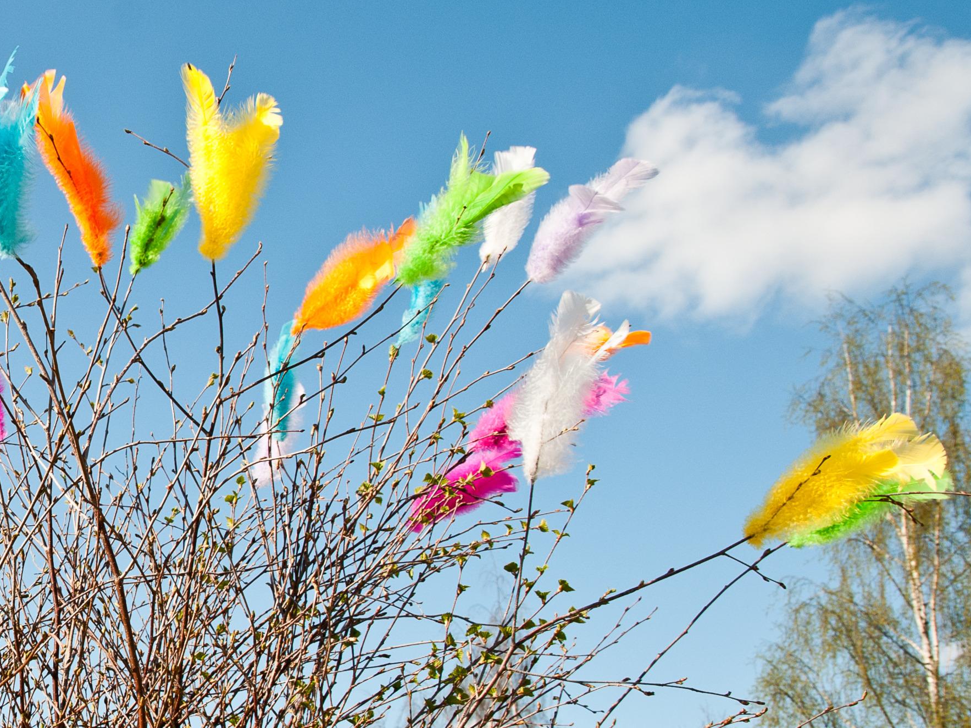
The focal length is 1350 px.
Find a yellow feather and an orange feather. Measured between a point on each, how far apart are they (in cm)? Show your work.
Yellow feather: at (227, 160), depth ≈ 85.8 cm
Orange feather: at (75, 171), depth ≈ 83.2 cm
Gap across the image ≈ 9.2 cm
Depth gap = 85.8 - 83.2 = 2.6 cm
Straight-line distance = √(gap across the image² + depth gap²) = √(9.2² + 2.6²) = 9.6 cm
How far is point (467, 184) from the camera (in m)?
0.935
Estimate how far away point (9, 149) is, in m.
0.792
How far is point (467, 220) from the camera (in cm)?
92.6
